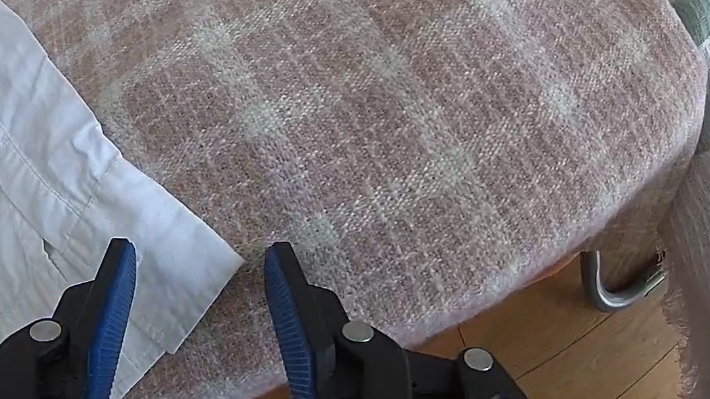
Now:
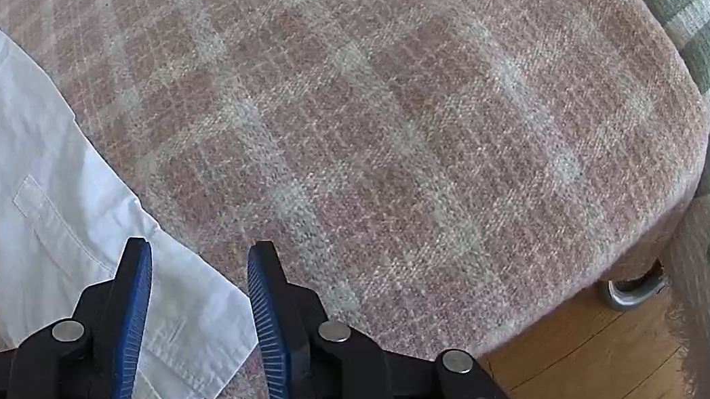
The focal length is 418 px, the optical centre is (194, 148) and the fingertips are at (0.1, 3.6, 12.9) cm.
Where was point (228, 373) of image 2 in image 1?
[191, 320]
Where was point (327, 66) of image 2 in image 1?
out of view
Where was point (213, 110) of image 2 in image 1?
[183, 36]
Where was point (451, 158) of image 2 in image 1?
[437, 80]
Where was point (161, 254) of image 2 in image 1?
[121, 184]
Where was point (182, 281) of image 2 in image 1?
[141, 213]
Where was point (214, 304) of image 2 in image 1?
[176, 239]
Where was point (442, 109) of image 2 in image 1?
[425, 33]
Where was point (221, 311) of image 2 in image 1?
[184, 248]
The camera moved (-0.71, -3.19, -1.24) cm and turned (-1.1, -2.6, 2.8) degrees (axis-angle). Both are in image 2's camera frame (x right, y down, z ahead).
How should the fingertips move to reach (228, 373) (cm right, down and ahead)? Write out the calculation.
Same point in image 1: (191, 320)
Lens distortion: too large to triangulate
Estimated depth ≈ 13.9 cm
Right of the camera ≈ 1.3 cm
Down from the camera ≈ 8.4 cm
Offset = (right, down, depth) - fingertips = (1.3, 8.4, 13.9) - (0.1, 3.6, 12.9) = (1.2, 4.8, 1.0) cm
Between the fingers? no
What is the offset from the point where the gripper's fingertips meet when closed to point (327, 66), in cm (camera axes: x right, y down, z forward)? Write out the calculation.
Same point in image 1: out of view, so can't triangulate
Estimated depth ≈ 16.1 cm
Right of the camera ≈ 5.4 cm
Down from the camera ≈ -3.3 cm
Offset = (right, down, depth) - fingertips = (5.4, -3.3, 16.1) - (0.1, 3.6, 12.9) = (5.3, -6.9, 3.2) cm
Between the fingers? no
